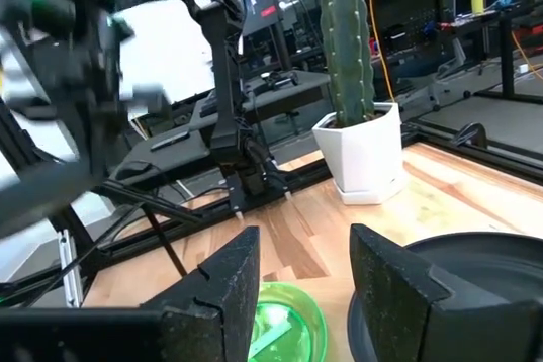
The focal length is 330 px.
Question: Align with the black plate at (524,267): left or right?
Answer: right

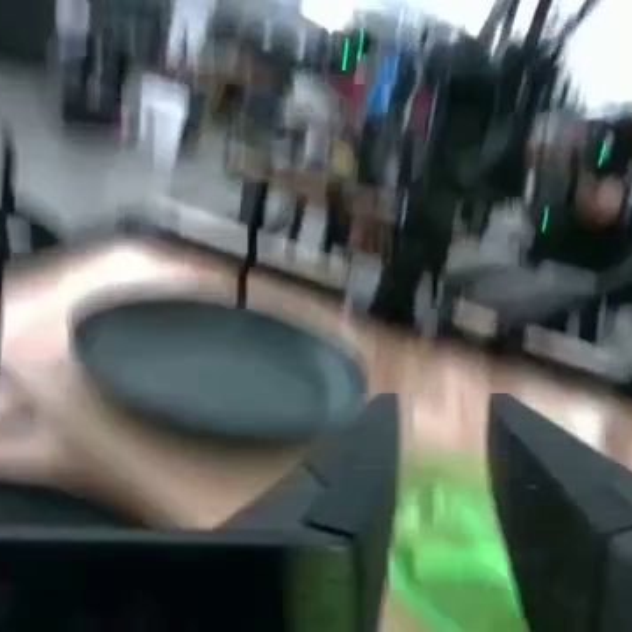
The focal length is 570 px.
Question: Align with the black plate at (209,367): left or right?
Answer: left

